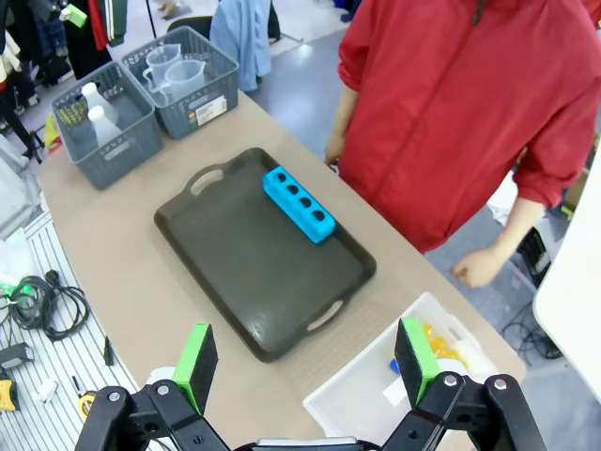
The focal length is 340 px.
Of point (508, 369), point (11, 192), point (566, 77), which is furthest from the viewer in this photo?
point (11, 192)

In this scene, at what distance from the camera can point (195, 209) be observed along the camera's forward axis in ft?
2.303

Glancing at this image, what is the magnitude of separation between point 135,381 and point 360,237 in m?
0.528

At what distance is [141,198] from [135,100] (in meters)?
0.307

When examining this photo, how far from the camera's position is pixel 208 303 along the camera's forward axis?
619 millimetres

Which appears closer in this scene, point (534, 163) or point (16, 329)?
point (534, 163)

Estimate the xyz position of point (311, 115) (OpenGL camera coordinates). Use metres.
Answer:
(0.065, 0.735, -2.067)

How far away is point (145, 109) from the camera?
29.72 inches

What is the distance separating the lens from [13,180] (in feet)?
5.144

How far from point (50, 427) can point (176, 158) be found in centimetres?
76.4

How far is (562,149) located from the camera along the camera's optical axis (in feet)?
1.503

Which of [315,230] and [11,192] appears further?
[11,192]

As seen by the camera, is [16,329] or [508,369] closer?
[508,369]

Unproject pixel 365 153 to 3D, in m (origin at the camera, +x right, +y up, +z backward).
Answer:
(0.136, 0.165, -0.698)

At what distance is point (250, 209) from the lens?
705 millimetres

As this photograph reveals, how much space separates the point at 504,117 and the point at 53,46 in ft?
6.206

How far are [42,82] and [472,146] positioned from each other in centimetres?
335.2

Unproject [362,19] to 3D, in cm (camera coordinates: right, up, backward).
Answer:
(12.3, 42.8, -58.8)

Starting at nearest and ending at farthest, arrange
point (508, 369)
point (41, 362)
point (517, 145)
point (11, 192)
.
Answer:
point (517, 145) → point (508, 369) → point (41, 362) → point (11, 192)

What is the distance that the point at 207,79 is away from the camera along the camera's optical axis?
0.879 metres

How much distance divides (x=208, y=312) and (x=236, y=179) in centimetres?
29.5

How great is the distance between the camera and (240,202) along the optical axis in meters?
0.712

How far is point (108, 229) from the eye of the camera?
2.218 feet
